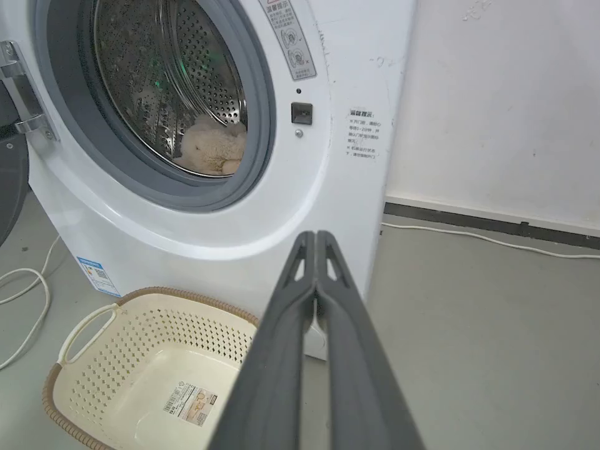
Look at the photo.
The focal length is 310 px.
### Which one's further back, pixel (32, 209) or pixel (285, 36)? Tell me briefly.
Pixel (32, 209) is farther.

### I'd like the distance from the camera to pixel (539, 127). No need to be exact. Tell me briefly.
Roughly 27 inches from the viewpoint.

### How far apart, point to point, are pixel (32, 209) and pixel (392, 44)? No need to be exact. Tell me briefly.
I get 49 inches.

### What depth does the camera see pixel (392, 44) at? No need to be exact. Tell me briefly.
9 inches from the camera.

